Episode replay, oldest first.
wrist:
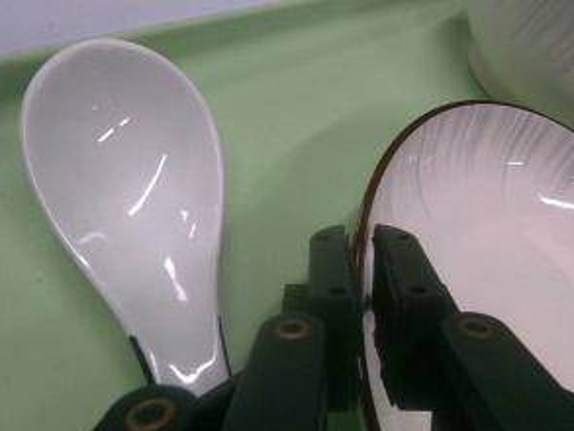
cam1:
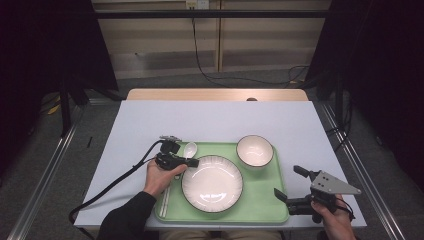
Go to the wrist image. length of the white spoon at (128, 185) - 0.078 m
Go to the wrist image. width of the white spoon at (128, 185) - 0.039 m
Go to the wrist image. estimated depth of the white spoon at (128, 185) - 0.100 m
